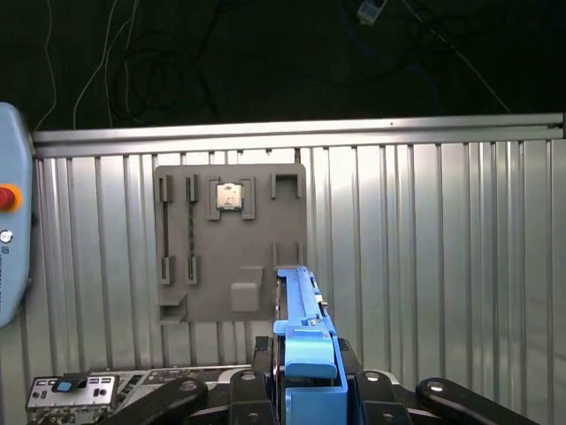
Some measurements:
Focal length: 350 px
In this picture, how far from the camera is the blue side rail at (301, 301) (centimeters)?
That's 18.0 cm.
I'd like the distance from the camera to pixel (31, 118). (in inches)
51.3 in.
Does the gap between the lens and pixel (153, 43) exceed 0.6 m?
Yes.
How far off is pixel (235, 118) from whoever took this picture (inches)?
51.1 in.
